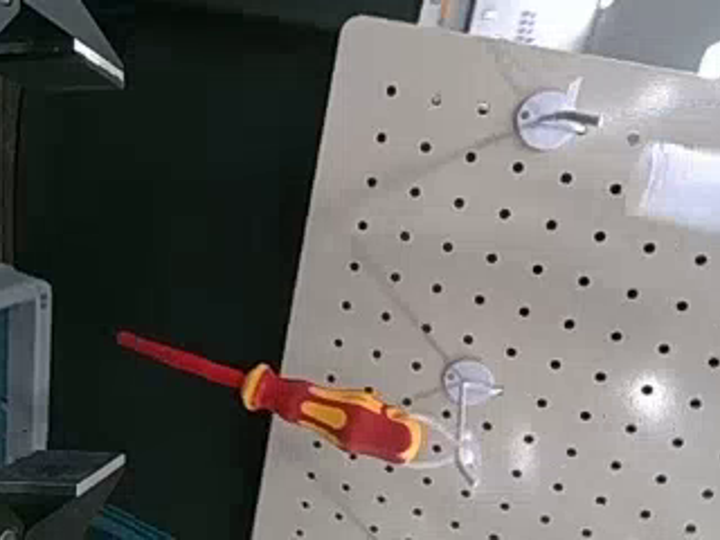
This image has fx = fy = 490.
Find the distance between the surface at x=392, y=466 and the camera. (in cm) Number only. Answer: 36.2
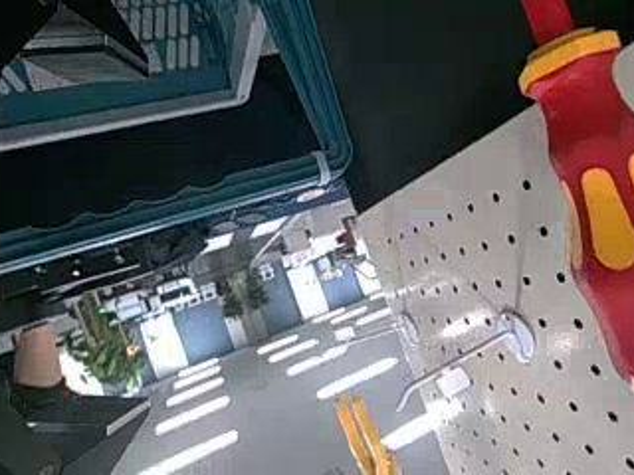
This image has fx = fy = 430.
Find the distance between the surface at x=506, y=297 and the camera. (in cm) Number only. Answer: 28.8
